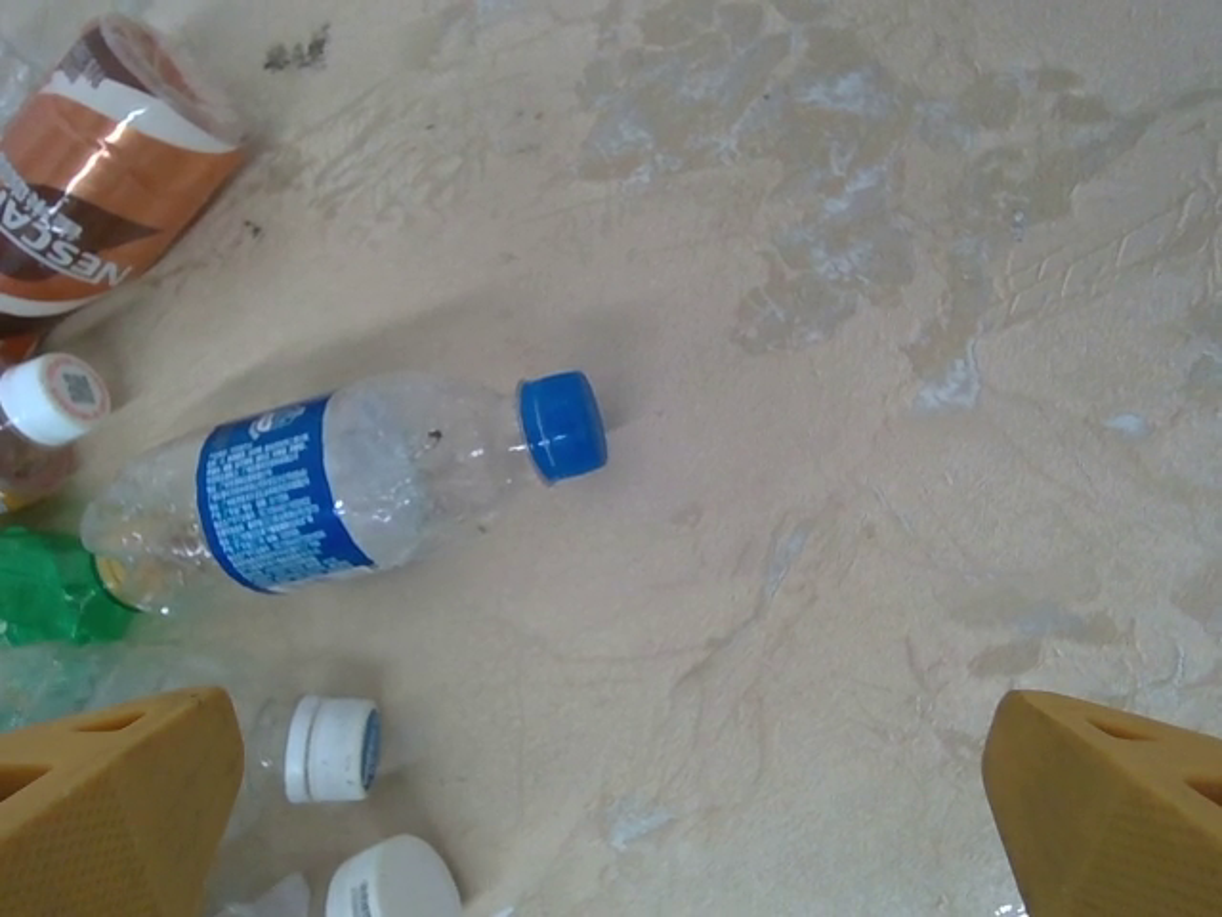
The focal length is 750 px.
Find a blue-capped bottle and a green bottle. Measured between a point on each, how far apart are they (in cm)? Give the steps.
Blue-capped bottle: at (346, 482), depth: about 20.5 cm
Green bottle: at (58, 600), depth: about 25.7 cm
Offset in the image plane: about 12.6 cm
Depth offset = 25.7 - 20.5 = 5.2 cm
Straight-line distance = sqrt(offset in the image plane^2 + depth offset^2) = sqrt(12.6^2 + 5.2^2) = 13.6 cm
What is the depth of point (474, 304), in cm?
26.4
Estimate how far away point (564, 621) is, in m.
0.240
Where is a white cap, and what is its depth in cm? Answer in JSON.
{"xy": [401, 877], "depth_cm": 21.0}
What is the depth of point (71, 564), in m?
0.257
